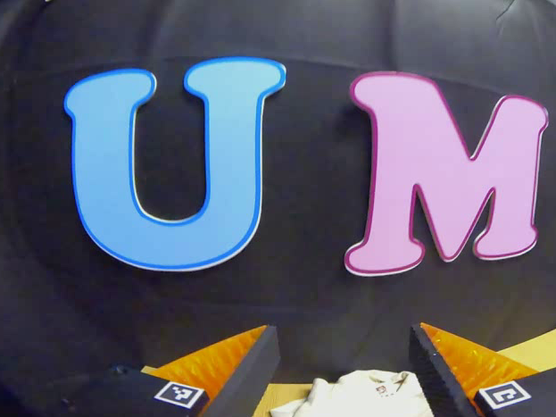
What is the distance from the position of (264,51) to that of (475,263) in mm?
478

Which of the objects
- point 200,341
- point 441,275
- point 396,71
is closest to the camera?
point 396,71

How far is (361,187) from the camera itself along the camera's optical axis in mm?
352

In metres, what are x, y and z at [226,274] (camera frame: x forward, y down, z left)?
(0.389, 0.104, 0.076)

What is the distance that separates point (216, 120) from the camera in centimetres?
33.6

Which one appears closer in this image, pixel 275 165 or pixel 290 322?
pixel 275 165

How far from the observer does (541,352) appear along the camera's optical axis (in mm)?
360

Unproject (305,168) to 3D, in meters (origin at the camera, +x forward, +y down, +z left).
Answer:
(0.351, -0.057, -0.034)

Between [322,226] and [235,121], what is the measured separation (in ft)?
0.61

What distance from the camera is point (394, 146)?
335 mm

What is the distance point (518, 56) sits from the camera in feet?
0.93

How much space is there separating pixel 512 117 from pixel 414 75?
186 millimetres

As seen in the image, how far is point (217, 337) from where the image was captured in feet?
1.38

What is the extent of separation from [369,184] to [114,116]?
36.7cm

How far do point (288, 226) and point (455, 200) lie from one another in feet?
0.78

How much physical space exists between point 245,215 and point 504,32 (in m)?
0.55

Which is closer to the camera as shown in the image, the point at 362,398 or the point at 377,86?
the point at 377,86

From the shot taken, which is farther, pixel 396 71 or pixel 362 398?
pixel 362 398

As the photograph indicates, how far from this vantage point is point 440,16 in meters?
0.29

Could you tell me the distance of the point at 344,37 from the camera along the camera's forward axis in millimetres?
310

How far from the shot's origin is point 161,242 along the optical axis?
14.55 inches

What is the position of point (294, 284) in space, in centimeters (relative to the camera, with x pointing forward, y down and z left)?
(38.8, 12.1, -1.9)

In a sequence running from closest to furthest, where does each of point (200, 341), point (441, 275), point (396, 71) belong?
point (396, 71)
point (441, 275)
point (200, 341)
